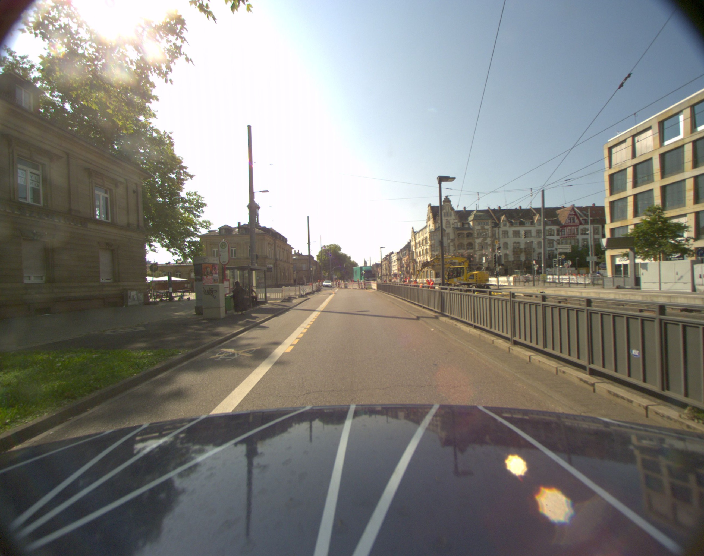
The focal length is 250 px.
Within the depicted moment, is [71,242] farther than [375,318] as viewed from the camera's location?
Yes

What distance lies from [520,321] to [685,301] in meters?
12.2

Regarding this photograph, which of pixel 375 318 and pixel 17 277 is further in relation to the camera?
pixel 17 277

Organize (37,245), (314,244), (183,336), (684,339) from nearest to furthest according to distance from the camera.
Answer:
(684,339), (183,336), (37,245), (314,244)

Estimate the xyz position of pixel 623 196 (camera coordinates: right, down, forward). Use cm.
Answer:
(3536, -1104, 3234)

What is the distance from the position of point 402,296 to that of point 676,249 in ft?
95.9

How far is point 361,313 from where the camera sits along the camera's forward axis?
11.9m

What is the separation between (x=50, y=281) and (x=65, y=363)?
1228cm

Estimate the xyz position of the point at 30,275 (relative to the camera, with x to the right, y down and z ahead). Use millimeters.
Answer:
(-15627, -274, 11964)

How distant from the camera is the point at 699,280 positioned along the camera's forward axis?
1267 centimetres

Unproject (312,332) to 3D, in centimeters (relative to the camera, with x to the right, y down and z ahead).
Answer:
(-136, 170, 819)

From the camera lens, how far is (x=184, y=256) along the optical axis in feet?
86.5

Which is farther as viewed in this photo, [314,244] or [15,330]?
[314,244]

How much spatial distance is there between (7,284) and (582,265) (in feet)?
317

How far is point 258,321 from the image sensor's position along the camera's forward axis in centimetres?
1041

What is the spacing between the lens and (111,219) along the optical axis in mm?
16036

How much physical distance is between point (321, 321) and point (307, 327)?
108 cm

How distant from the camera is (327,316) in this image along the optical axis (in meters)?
11.5

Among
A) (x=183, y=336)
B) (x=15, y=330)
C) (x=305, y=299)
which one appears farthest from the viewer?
(x=305, y=299)

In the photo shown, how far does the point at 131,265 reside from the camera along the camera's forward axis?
56.1ft

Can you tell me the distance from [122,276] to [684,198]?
5248 centimetres

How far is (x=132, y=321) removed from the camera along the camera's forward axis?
11.0 meters

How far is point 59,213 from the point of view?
43.0 ft
